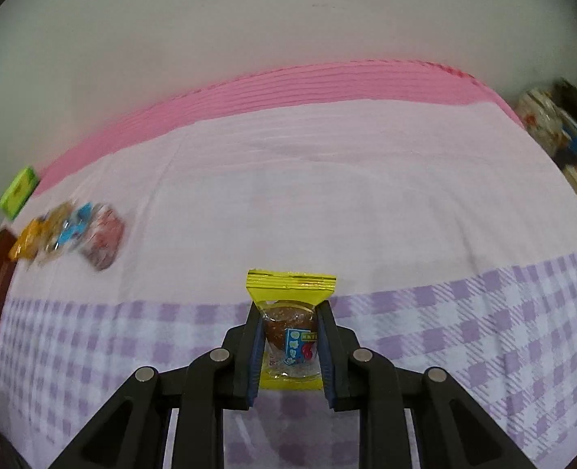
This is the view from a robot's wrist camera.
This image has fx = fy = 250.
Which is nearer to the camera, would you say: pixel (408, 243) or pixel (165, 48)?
pixel (408, 243)
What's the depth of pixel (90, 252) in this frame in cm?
15.7 cm
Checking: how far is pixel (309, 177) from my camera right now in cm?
19.5 cm
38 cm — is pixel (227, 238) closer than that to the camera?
yes
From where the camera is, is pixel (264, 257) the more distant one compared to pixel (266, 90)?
no
